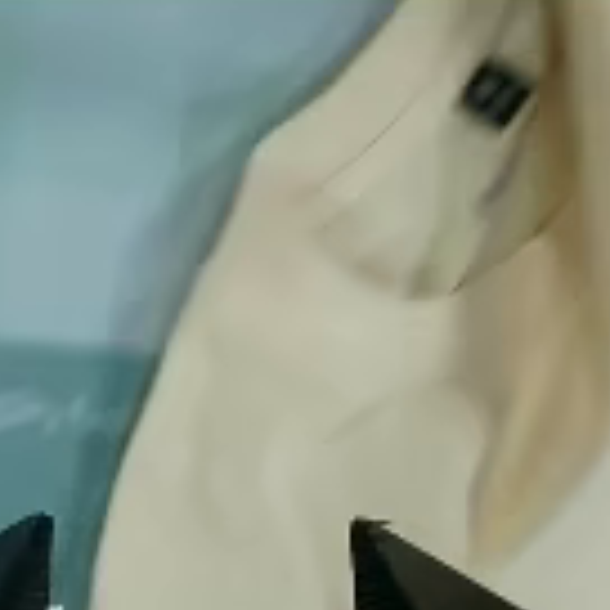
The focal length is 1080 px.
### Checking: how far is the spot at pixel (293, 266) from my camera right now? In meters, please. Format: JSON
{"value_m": 0.287}

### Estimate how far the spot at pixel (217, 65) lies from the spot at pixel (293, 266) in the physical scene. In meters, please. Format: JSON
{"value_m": 0.057}

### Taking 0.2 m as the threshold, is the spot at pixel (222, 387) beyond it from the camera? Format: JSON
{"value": true}

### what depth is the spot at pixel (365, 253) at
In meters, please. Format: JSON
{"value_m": 0.300}

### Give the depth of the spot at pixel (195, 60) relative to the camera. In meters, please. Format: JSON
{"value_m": 0.255}

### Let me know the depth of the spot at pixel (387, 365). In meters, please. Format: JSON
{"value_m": 0.316}

